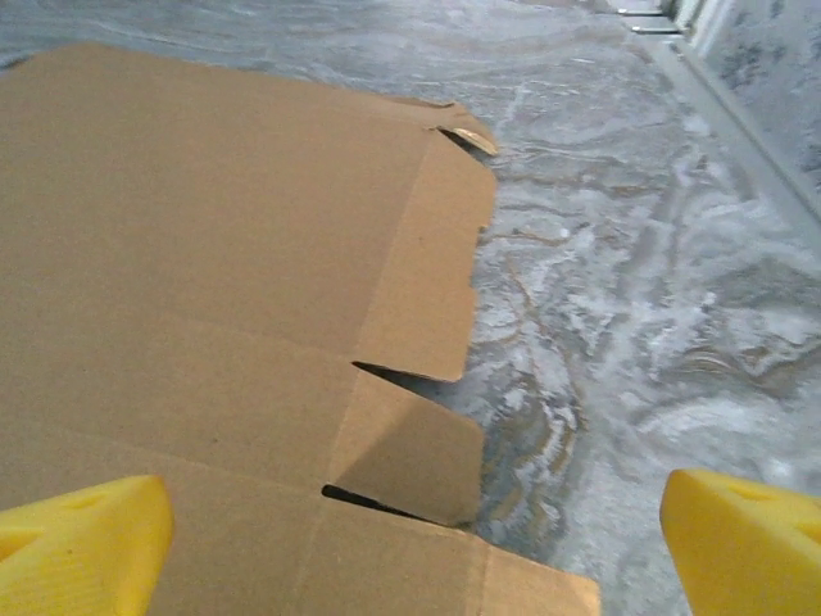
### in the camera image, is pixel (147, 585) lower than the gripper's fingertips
yes

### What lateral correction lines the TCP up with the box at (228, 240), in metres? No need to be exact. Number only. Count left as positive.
0.07

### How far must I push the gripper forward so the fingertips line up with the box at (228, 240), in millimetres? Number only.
113

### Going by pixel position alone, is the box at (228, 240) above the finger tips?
yes

